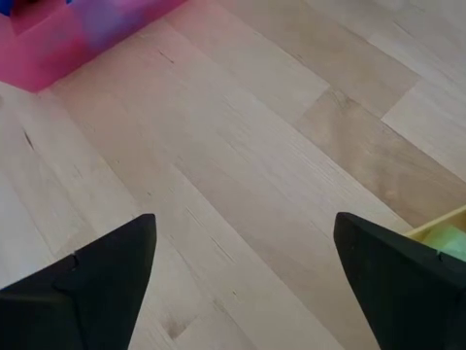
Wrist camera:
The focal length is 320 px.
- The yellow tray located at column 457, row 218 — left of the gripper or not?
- Nope
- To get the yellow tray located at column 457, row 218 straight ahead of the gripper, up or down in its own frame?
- Down
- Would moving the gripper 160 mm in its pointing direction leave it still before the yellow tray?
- Nope
